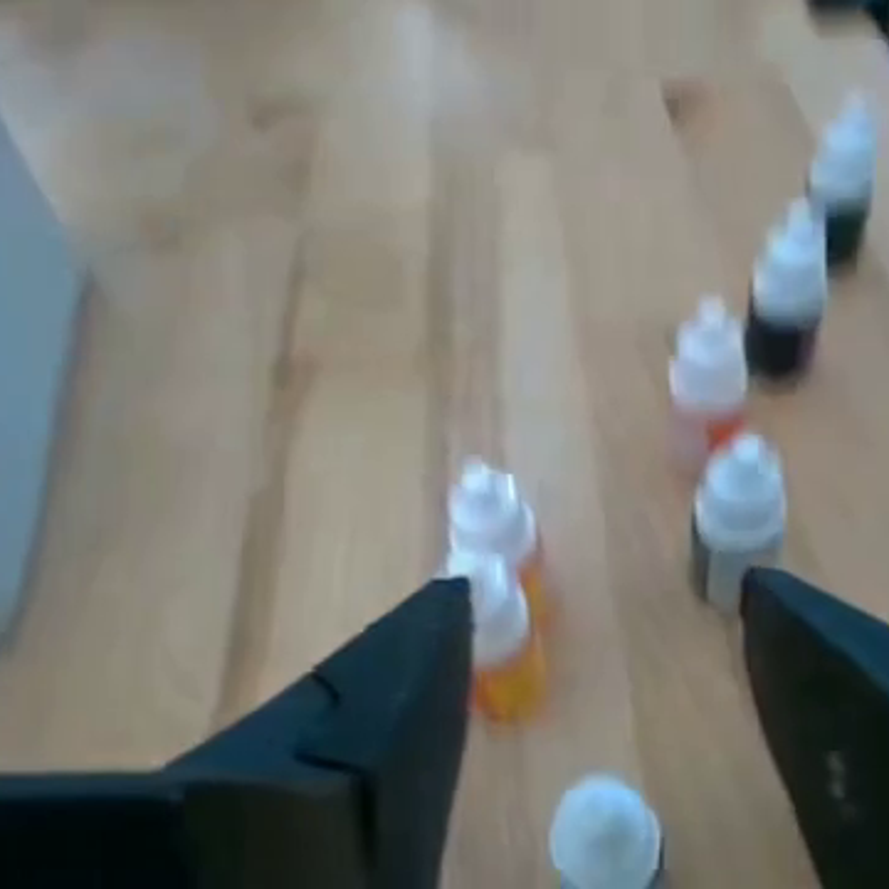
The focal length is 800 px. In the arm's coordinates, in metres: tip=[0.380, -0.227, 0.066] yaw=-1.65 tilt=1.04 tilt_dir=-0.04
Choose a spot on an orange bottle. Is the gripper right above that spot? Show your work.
Orange bottle: at (500, 635)
Spot straight below the gripper: (601, 771)
Offset right in the image ≈ -0.018 m
Offset up in the image ≈ 0.014 m
Image right, in the arm's axes = (cos(yaw), sin(yaw)) = (cos(-1.65), sin(-1.65)) = (-0.079, -0.997)
Image up, in the arm's axes = (-sin(yaw), cos(yaw)) = (0.997, -0.079)
Move = offset right × image right + offset up × image up = -0.018 × (-0.079, -0.997) + 0.014 × (0.997, -0.079) = (0.015, 0.017) m
Goal = tip + move = (0.380, -0.227) + (0.015, 0.017) = (0.395, -0.210) m
Length of the move = √(0.015² + 0.017²) = 0.023 m
Lined up (within 0.02 m)? 0.023 ≥ 0.02, so no
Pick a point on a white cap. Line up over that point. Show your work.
White cap: at (601, 828)
Spot straight below the gripper: (601, 771)
Offset right in the image ≈ -0.001 m
Offset up in the image ≈ -0.022 m
Image right, in the arm's axes = (cos(yaw), sin(yaw)) = (cos(-1.65), sin(-1.65)) = (-0.079, -0.997)
Image up, in the arm's axes = (-sin(yaw), cos(yaw)) = (0.997, -0.079)
Move = offset right × image right + offset up × image up = -0.001 × (-0.079, -0.997) + (-0.022) × (0.997, -0.079) = (-0.022, 0.003) m
Goal = tip + move = (0.380, -0.227) + (-0.022, 0.003) = (0.358, -0.224) m
Length of the move = √((-0.022)² + 0.003²) = 0.022 m
Lined up before the move (within 0.02 m)? 0.022 ≥ 0.02, so no
